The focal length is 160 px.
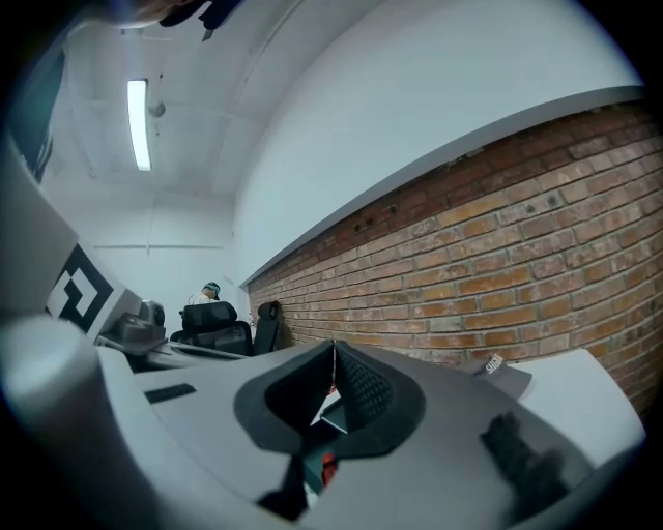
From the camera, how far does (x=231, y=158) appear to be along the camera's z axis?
5.870 feet

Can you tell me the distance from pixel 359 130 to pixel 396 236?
0.46 meters

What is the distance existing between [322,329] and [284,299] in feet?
1.79

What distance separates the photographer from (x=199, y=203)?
2.21 meters

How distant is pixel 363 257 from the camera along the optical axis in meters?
0.71

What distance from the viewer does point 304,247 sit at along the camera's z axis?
1070mm

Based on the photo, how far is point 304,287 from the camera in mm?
1077

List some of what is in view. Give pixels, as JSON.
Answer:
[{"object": "bottle", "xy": [327, 468]}, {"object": "cap", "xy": [503, 375]}]

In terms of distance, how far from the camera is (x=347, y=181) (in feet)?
1.91

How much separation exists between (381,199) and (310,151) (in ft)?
1.70

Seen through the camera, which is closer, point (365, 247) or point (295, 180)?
point (365, 247)

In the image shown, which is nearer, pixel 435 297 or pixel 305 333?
pixel 435 297

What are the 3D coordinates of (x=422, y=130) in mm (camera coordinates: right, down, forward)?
(269, -409, 355)

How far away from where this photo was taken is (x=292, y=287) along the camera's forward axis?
1202 millimetres

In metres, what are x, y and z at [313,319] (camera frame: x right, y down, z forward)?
(-0.138, 0.365, 1.003)

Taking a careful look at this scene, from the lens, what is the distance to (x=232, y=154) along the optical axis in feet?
5.67

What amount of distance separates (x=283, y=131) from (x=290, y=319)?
1619 millimetres

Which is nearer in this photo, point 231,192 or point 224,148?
point 224,148
